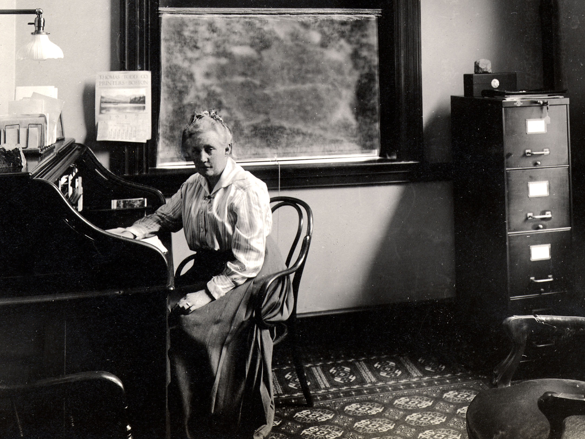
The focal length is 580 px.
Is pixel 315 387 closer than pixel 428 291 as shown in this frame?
Yes

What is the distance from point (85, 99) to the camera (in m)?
3.19

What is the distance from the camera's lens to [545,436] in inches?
69.3

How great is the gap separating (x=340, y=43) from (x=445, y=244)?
4.78ft

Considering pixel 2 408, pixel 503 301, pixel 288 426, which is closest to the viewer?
pixel 2 408

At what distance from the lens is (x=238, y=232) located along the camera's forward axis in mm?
2349

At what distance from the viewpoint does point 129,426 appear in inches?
65.9

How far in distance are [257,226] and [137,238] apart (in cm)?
59

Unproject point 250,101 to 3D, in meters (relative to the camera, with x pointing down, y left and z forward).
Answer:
(-0.71, 0.25, 3.51)

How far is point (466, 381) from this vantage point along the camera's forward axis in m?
3.19

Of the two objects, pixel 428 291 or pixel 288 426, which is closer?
pixel 288 426

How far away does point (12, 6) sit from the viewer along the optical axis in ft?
9.79

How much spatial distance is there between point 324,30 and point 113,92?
52.0 inches

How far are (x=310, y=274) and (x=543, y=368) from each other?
56.5 inches

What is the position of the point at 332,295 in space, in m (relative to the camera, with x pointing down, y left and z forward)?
(0.48, -0.25, 3.68)

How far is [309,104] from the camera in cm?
361

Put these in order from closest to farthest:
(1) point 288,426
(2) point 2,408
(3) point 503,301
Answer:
1. (2) point 2,408
2. (1) point 288,426
3. (3) point 503,301

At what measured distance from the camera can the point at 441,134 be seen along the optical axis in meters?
3.72

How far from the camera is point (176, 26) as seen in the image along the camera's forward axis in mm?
3336

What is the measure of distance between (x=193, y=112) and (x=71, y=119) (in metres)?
0.68

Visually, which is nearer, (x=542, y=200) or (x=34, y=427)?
(x=34, y=427)

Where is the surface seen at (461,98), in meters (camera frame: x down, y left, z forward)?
(-0.73, -1.02, 3.52)

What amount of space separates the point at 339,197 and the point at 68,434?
2.11 metres
